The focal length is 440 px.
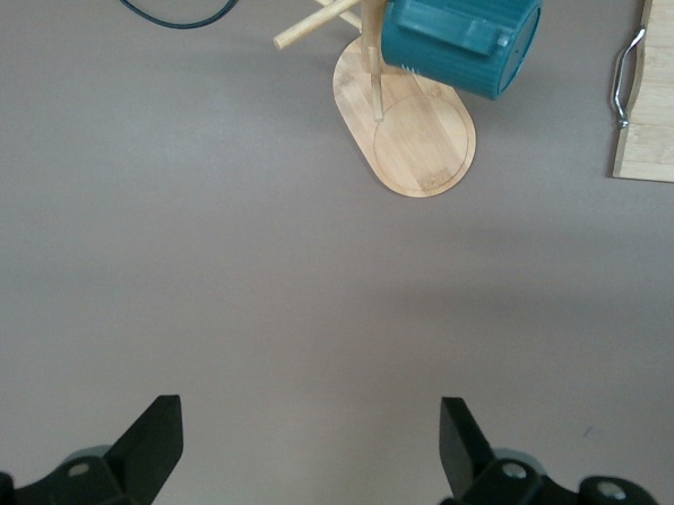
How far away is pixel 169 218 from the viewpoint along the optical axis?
1.958 feet

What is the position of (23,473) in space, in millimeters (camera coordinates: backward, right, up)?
(-671, -486, -344)

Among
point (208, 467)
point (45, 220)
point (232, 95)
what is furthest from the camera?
point (208, 467)

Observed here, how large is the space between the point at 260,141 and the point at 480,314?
14.81 inches

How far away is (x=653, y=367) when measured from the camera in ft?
1.97

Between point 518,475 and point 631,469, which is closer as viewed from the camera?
point 518,475

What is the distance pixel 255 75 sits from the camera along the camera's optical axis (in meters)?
0.56

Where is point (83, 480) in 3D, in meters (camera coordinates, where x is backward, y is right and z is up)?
(-0.100, -0.058, -0.053)

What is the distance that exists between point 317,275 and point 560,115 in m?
0.38

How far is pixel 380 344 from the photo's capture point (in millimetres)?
612

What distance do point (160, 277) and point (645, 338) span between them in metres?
0.68

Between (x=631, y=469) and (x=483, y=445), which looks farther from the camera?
(x=631, y=469)

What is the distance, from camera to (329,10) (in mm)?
314

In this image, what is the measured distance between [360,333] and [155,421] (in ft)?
1.62

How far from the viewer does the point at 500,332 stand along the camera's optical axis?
60.2 cm

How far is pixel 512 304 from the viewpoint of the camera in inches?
23.43

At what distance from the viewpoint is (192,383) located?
2.082 ft

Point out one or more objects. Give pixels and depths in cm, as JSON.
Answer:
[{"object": "cup", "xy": [458, 35], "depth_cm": 29.9}]
